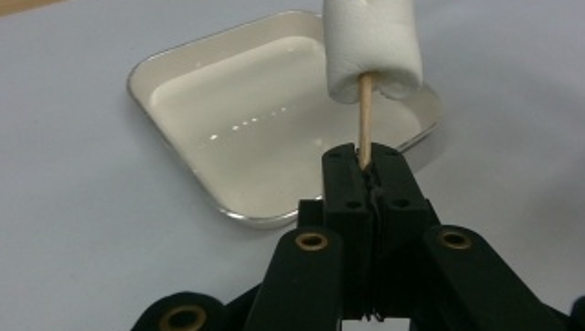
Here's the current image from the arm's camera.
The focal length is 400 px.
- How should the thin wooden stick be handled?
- Grip it firmly enough that it doesn't slip or turn, but not so hard that it snaps.
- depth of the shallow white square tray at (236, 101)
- About 10.2 inches.
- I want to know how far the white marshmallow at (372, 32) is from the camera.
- About 4.8 inches.
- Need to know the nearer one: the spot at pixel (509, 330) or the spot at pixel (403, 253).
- The spot at pixel (509, 330).
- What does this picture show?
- It shows a black gripper holding a white, marshmallow-like piece on a wooden stick, with a shallow white tray behind it.
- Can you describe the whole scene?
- A black gripper is holding a thin wooden stick with a white, marshmallow-like piece on its end. Behind it, a shallow white tray with rounded corners and a shiny rim sits on a pale surface. A few small bright reflections show inside the tray.
